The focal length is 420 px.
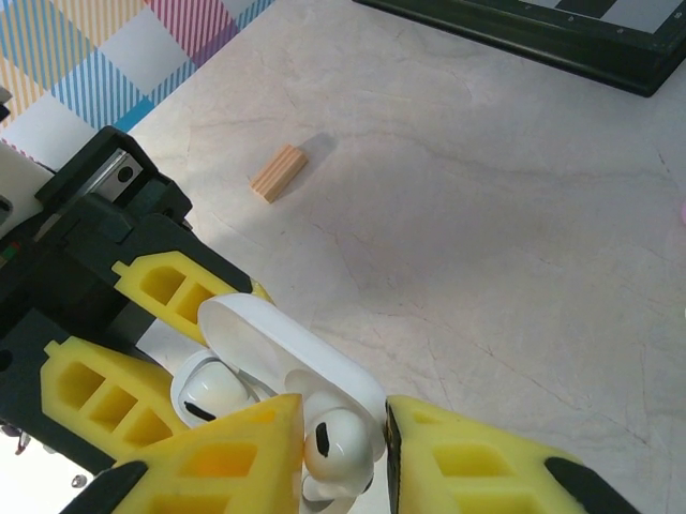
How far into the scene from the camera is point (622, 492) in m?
0.24

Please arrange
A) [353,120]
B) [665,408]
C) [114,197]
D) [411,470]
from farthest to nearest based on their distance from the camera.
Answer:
[353,120]
[665,408]
[114,197]
[411,470]

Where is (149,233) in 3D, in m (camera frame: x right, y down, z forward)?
(-0.057, -0.007, 0.128)

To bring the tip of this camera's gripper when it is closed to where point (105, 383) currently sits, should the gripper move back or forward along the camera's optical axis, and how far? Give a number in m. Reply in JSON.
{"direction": "forward", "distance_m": 0.025}

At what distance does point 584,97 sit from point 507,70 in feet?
0.25

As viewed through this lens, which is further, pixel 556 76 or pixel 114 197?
pixel 556 76

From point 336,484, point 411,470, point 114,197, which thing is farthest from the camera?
point 114,197

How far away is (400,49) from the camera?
17.85 inches

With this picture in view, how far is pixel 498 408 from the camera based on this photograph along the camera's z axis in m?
0.28

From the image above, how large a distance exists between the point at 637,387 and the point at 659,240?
4.05 inches

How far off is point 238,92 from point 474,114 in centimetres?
29.5

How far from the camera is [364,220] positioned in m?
0.38

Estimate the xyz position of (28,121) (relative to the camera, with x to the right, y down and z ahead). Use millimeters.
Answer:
(-413, -183, 557)

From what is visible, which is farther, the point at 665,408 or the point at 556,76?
the point at 556,76

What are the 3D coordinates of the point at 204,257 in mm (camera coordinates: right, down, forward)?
(-41, 0, 129)

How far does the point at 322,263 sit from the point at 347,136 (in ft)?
0.47

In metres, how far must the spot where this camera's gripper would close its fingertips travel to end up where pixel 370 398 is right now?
0.007

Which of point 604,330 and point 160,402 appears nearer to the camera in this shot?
point 160,402

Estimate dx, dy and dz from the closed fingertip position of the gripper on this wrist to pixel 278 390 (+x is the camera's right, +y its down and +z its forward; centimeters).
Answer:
(-1.7, -0.1, 1.7)

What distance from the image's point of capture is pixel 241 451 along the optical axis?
70 mm

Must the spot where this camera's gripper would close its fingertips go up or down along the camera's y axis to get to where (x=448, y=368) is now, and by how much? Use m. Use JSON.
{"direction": "down", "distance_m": 0.044}

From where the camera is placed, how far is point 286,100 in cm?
48.5

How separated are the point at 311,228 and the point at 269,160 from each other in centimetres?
9.3

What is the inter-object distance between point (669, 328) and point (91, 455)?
31.4 centimetres

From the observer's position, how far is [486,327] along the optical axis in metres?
0.30

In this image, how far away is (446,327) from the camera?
0.31m

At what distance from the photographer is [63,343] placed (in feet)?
0.39
